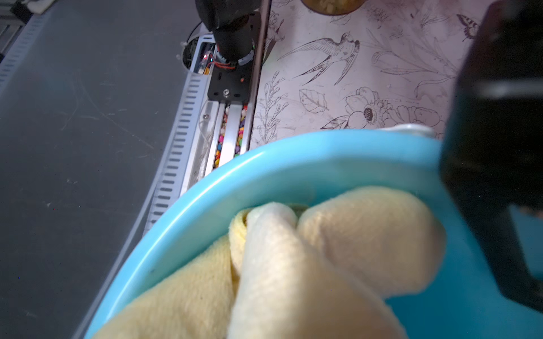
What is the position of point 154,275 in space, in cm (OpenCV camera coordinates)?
(-4.5, 4.1, 7.7)

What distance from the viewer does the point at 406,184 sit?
77 mm

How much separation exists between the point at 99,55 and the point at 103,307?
0.468 meters

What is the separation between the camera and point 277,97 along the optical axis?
331mm

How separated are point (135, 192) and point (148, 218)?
0.045m

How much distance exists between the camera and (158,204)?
0.279 m

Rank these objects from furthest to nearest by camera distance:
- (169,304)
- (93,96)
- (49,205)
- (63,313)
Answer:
1. (93,96)
2. (49,205)
3. (63,313)
4. (169,304)

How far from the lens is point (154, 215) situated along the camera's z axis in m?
0.274

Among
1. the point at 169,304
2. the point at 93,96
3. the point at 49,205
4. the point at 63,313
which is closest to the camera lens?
the point at 169,304

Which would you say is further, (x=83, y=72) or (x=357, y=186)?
(x=83, y=72)

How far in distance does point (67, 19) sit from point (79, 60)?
0.121m

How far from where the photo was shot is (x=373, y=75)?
33.7cm

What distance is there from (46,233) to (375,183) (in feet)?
1.358

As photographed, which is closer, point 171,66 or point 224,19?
point 224,19

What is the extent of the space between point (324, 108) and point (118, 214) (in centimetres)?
35.1

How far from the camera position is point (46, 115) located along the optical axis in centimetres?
33.1

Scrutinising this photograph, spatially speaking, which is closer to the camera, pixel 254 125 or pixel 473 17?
pixel 254 125

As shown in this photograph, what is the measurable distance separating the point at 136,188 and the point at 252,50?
11.34 inches

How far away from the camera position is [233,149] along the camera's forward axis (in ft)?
0.995

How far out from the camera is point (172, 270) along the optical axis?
3.15 inches

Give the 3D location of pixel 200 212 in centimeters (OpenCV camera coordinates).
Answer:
(-2.8, 1.8, 8.1)

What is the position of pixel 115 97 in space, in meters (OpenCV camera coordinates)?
(-0.267, -0.113, 0.337)

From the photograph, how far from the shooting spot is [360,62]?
34.7 cm
